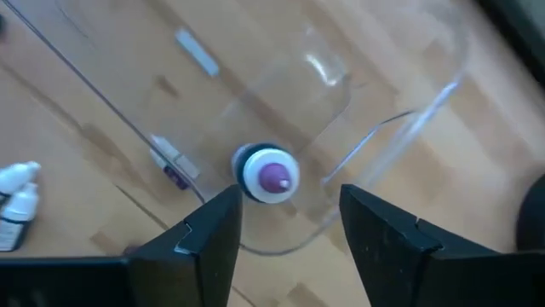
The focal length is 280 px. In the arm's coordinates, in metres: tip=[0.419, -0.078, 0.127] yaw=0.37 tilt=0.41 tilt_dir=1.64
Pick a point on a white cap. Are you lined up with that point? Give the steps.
White cap: pixel (20, 208)
Spot straight below the gripper: (264, 179)
Offset right in the image ≈ -0.177 m
Offset up in the image ≈ -0.019 m
Image right, in the arm's axes = (cos(yaw), sin(yaw)) = (cos(0.37), sin(0.37)) = (0.932, 0.362)
Image up, in the arm's axes = (-sin(yaw), cos(yaw)) = (-0.362, 0.932)
Move = offset right × image right + offset up × image up = -0.177 × (0.932, 0.362) + (-0.019) × (-0.362, 0.932) = (-0.158, -0.082) m
New position = tip + move = (0.419, -0.078) + (-0.158, -0.082) = (0.261, -0.160) m
Length of the move = √((-0.158)² + (-0.082)²) = 0.178 m
Lined up (within 0.02 m)? 0.178 ≥ 0.02, so no
